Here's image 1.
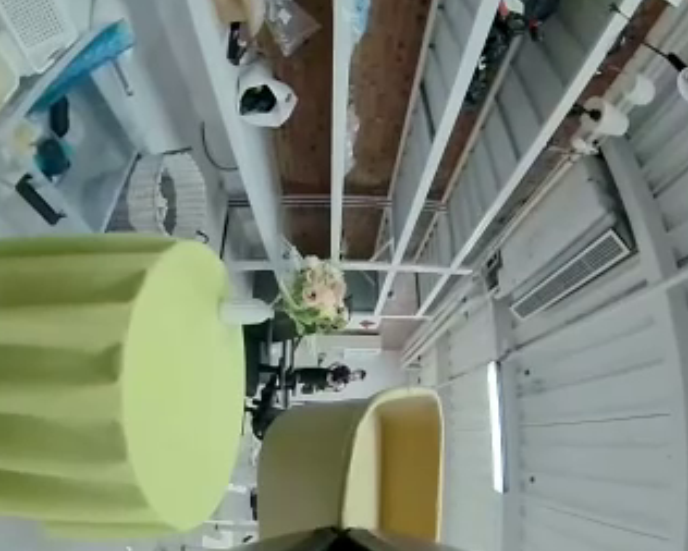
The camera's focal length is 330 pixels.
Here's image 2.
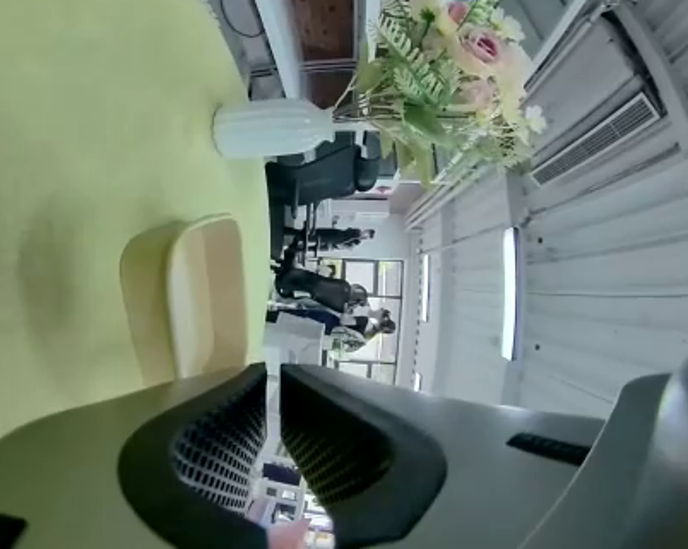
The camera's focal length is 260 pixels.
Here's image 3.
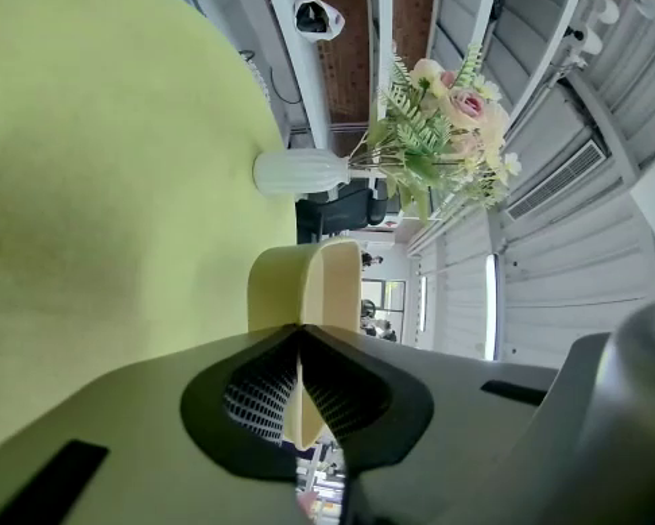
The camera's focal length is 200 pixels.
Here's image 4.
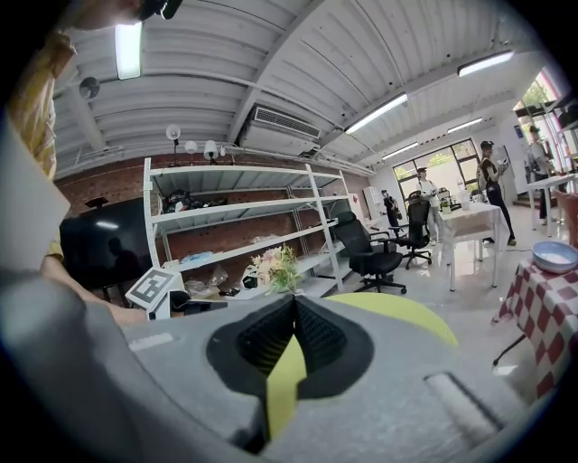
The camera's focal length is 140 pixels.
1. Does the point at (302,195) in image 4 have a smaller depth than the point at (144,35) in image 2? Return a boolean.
False
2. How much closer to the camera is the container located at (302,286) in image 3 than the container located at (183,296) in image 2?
0.10 m
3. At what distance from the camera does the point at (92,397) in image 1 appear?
Roughly 0.38 m
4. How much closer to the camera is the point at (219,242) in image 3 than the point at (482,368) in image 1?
3.82 m
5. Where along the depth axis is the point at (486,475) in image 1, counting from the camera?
Roughly 3.33 m
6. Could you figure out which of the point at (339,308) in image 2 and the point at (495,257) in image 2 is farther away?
The point at (495,257) in image 2
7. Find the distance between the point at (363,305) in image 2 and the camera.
Roughly 2.64 m
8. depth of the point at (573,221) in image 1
Roughly 2.20 m
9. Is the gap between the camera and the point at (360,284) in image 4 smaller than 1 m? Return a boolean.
False
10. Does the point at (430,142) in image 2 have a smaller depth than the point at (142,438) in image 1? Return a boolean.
True
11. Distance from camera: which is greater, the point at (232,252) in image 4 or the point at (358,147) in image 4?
The point at (358,147) in image 4
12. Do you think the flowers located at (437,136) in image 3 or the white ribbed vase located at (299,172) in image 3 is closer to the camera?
The flowers
